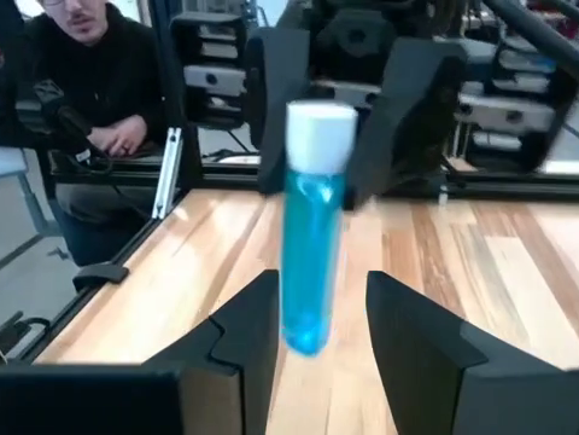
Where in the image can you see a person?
[82, 85]

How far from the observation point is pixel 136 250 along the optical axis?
1.703 ft

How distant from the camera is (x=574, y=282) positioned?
43.0cm

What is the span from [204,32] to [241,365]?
7.01 inches

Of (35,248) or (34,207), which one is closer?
(34,207)

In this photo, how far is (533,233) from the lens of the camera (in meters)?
0.519

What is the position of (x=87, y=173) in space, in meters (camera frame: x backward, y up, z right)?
(-0.727, 0.082, -0.377)

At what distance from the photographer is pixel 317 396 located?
0.318 meters

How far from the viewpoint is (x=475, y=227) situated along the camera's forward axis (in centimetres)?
53.6

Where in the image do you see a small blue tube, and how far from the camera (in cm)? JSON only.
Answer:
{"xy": [309, 259], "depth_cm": 13.4}

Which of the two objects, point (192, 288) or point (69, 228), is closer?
point (192, 288)

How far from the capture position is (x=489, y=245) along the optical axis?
0.497m

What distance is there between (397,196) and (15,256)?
2203 mm

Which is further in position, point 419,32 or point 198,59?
point 198,59

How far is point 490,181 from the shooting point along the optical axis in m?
0.621

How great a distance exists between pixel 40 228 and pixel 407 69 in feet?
4.934

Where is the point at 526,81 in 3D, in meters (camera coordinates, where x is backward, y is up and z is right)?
(-0.167, 0.058, 0.101)

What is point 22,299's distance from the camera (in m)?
1.768

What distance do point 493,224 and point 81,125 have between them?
70.6cm
